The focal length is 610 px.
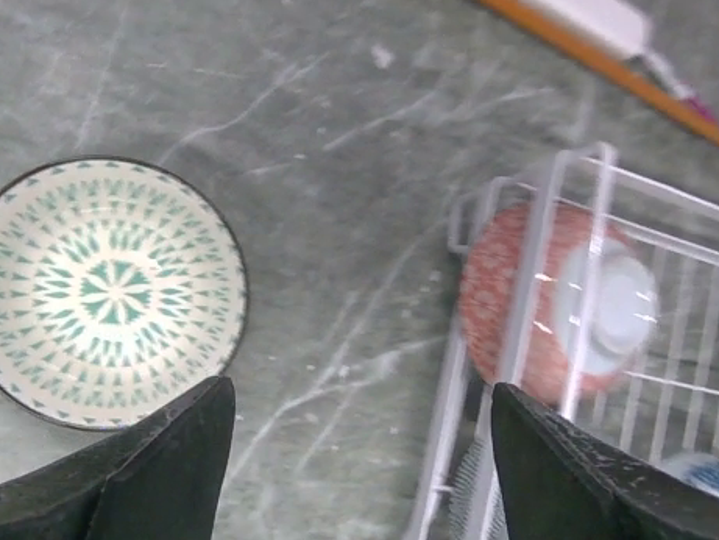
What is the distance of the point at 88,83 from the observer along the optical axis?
319mm

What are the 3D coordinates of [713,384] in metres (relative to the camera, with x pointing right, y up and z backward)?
(0.270, -0.088, -0.455)

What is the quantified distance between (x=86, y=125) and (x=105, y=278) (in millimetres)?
79

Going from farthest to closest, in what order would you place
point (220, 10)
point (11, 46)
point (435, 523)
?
point (435, 523) → point (220, 10) → point (11, 46)

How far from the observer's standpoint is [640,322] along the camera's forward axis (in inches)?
11.83

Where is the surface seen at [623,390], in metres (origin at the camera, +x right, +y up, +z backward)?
(0.187, -0.086, -0.425)

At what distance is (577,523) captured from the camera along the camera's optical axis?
9.0cm

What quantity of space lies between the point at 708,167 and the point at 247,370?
1.237ft

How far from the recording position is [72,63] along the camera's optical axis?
0.32 metres

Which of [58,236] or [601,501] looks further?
[58,236]

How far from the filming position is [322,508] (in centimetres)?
34.6

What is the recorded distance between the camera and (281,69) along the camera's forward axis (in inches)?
13.95

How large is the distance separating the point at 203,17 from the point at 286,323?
0.567 feet

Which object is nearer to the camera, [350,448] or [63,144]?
[63,144]

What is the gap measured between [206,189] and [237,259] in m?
0.06

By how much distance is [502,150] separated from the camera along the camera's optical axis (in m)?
0.40

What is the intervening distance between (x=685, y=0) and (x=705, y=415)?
0.31 metres

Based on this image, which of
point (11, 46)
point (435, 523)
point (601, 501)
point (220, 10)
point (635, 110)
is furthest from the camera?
point (635, 110)

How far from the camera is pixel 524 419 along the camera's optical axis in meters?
0.12

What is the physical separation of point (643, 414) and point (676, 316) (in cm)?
7.7

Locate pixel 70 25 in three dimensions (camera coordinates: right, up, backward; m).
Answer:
(-0.147, 0.123, -0.318)

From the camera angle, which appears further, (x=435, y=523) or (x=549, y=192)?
(x=435, y=523)

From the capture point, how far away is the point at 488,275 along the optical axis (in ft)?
1.01
